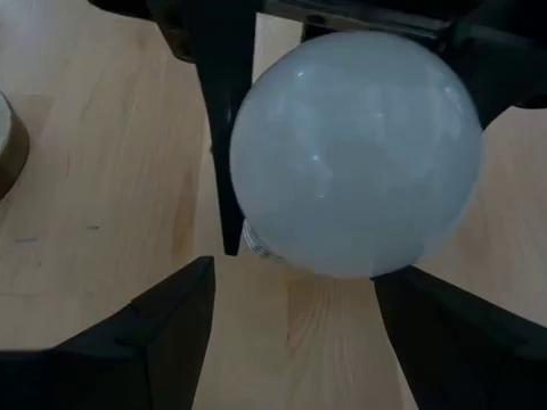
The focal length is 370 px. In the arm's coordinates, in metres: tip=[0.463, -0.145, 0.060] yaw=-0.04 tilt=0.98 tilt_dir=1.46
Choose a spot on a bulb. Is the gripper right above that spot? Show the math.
Bulb: at (357, 170)
Spot straight below the gripper: (296, 272)
Offset right in the picture ≈ 0.003 m
Offset up in the picture ≈ -0.002 m
Picture right, in the arm's axes = (cos(yaw), sin(yaw)) = (cos(-0.04), sin(-0.04)) = (0.999, -0.040)
Picture up, in the arm's axes = (-sin(yaw), cos(yaw)) = (0.040, 0.999)
Move = offset right * picture right + offset up * picture up = 0.003 * (0.999, -0.040) + (-0.002) * (0.040, 0.999) = (0.003, -0.002) m
New position = tip + move = (0.463, -0.145) + (0.003, -0.002) = (0.466, -0.147) m
Distance to move = sqrt(0.003^2 + (-0.002)^2) = 0.004 m
Lined up (within 0.02 m)? 0.004 < 0.02, so yes
